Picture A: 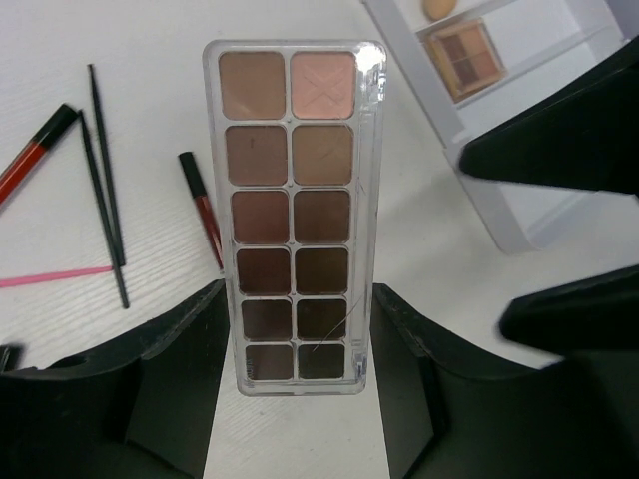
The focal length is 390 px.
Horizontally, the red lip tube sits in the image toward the left.
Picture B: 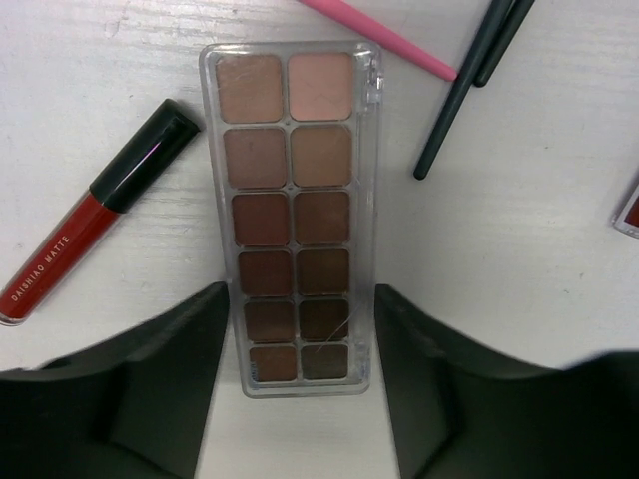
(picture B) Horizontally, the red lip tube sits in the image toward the left.
